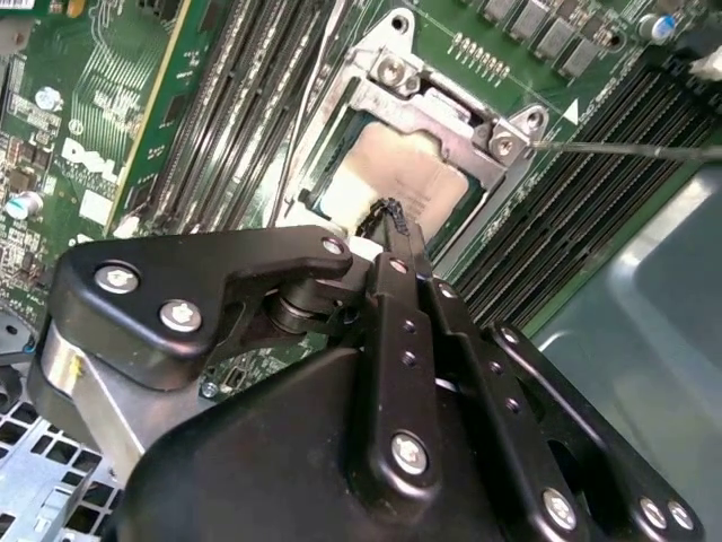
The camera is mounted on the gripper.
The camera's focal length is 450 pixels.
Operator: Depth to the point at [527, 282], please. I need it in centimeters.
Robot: The camera is 18.4 cm from the point at [527, 282].
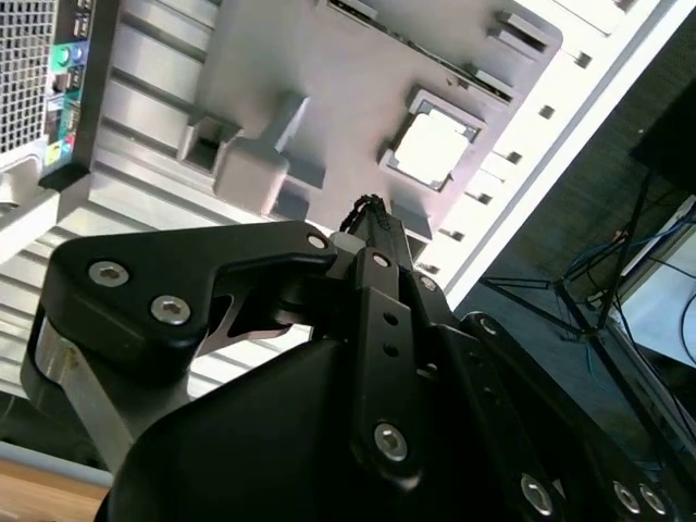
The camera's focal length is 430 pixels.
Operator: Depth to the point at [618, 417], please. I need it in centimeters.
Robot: The camera is 168.6 cm from the point at [618, 417].
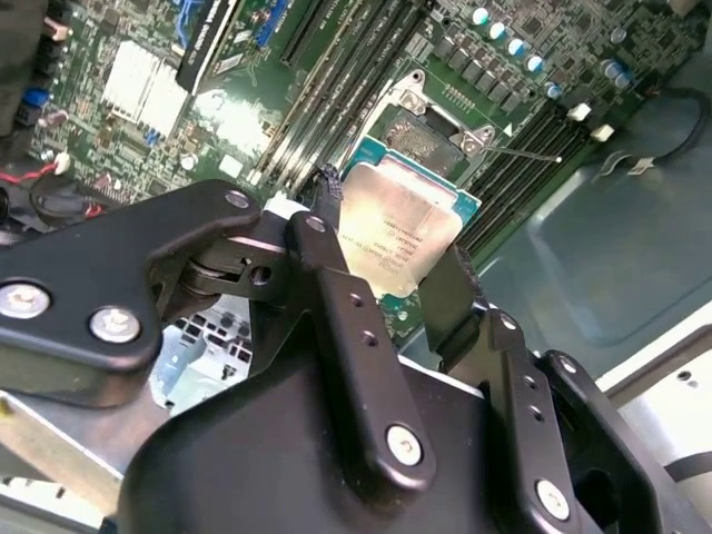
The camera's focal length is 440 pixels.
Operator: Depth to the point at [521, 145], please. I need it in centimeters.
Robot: The camera is 27.6 cm from the point at [521, 145].
